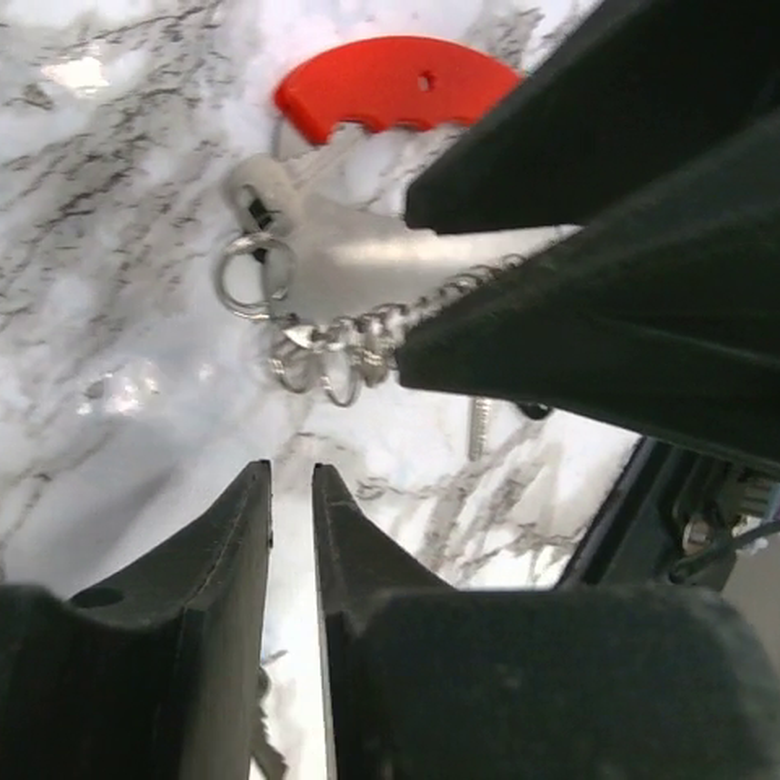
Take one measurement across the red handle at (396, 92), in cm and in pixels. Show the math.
Actual span: about 2.7 cm
Opposite edges: (390, 38), (401, 125)
Apparent span = sqrt((401 - 390)^2 + (125 - 38)^2) = 88 px
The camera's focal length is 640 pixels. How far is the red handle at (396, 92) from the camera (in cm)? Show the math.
Distance from the camera = focal length * actual span / apparent span = 640 * 2.7 / 88 = 19.6 cm
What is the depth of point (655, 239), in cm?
8.4
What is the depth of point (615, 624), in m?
0.032
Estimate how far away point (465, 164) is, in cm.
13.3
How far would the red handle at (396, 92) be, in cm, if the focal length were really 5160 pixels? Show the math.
Distance from the camera = focal length * actual span / apparent span = 5160 * 2.7 / 88 = 158.3 cm
